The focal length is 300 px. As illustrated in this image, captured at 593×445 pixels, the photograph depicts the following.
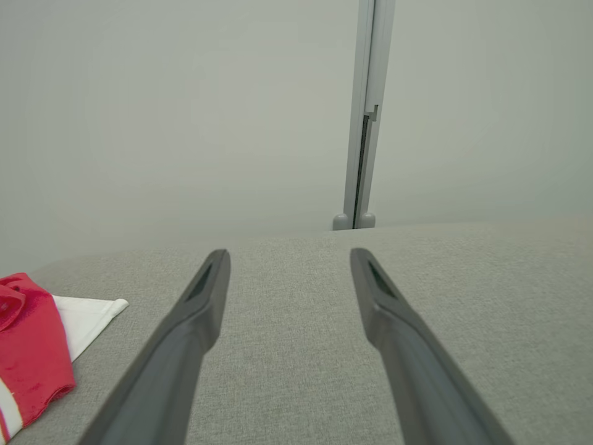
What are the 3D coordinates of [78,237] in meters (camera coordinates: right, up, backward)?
(-0.537, -0.037, -0.737)

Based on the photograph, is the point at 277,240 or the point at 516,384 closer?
the point at 516,384

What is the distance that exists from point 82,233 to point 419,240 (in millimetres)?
764

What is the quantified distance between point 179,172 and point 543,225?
706 mm

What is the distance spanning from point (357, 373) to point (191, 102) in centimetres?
60.6

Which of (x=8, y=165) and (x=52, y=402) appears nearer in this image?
(x=52, y=402)

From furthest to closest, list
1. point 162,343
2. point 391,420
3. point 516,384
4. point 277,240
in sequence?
point 277,240, point 516,384, point 391,420, point 162,343

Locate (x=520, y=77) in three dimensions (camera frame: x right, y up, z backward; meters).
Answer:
(0.508, 0.330, -0.681)

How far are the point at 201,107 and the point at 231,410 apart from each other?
59.2cm

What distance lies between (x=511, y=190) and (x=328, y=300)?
773 millimetres

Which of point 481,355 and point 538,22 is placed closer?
point 481,355

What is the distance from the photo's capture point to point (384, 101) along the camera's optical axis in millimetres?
678

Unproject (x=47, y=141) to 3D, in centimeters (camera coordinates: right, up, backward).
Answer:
(-52.3, 17.1, -63.0)

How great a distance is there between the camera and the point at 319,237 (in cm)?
44.4

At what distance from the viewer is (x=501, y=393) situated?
212 mm

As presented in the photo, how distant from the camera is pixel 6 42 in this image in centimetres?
54.2

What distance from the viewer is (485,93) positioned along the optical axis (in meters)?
0.690

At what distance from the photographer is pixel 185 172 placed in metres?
0.698

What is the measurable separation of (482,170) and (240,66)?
2.098ft

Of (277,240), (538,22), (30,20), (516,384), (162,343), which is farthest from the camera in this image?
(538,22)

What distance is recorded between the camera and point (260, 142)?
68.9 cm

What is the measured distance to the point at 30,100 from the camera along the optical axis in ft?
1.940

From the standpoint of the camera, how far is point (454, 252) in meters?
0.390
